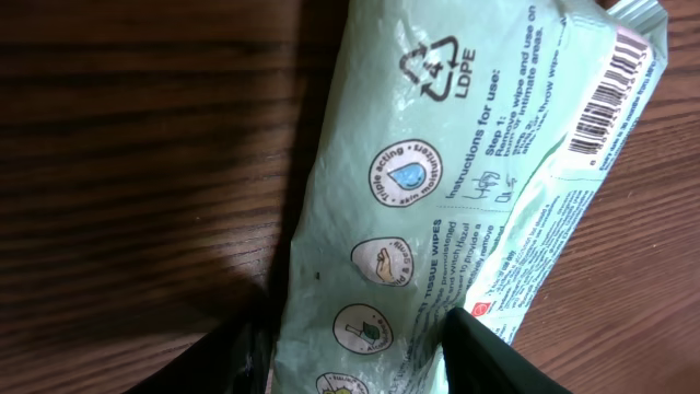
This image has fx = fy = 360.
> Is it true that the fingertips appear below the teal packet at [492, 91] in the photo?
Yes
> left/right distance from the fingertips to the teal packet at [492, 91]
Right 0.025 m
